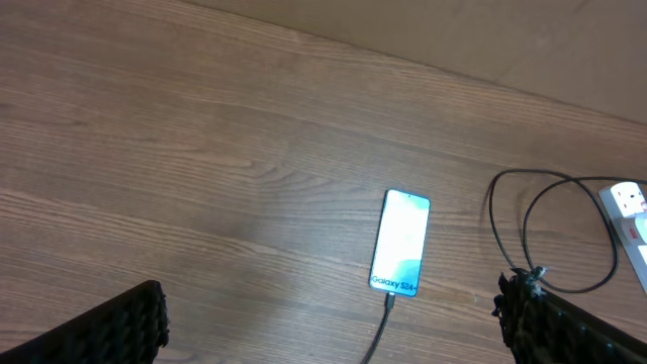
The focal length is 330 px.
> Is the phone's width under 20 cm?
Yes.
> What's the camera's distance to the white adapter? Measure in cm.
56.7 cm.
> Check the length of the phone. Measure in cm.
15.7 cm.
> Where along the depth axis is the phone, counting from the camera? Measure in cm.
50.0 cm.
